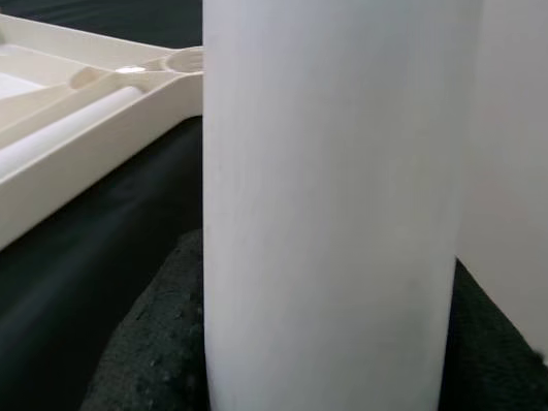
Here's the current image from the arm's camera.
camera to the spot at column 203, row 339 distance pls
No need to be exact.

6 centimeters

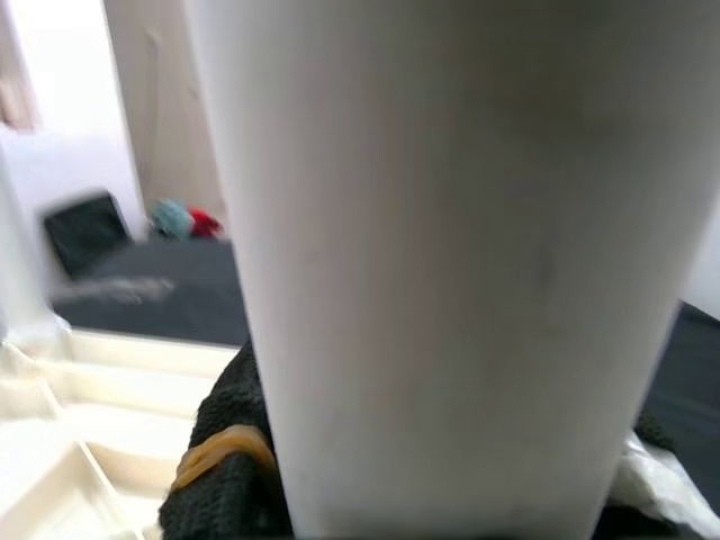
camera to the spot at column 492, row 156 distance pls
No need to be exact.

4 centimeters

